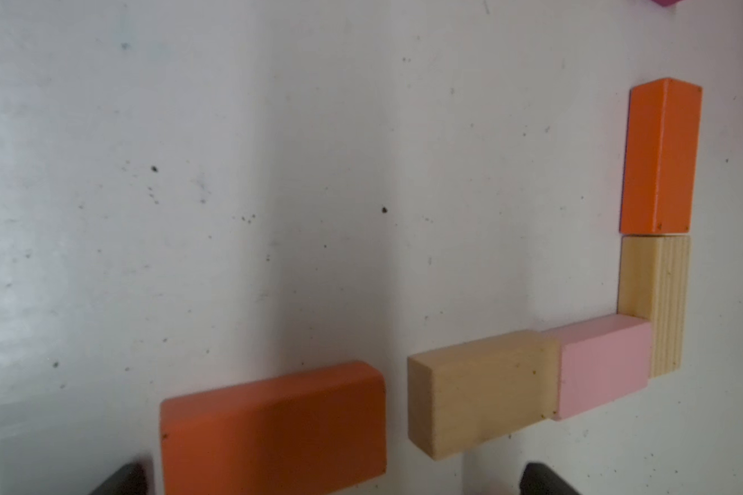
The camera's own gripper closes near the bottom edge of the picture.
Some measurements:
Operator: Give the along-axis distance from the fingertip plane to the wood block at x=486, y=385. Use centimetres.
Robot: The remaining forward travel before the fingers are even with the wood block at x=486, y=385 is 4 cm.
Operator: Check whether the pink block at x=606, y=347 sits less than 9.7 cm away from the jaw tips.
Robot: No.
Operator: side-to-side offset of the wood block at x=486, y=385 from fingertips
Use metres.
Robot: To be in line with the wood block at x=486, y=385, the fingertips should slide 0.05 m to the right.
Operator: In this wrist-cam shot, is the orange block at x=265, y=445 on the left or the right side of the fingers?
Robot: Horizontally, the orange block at x=265, y=445 is offset from the gripper to the left.
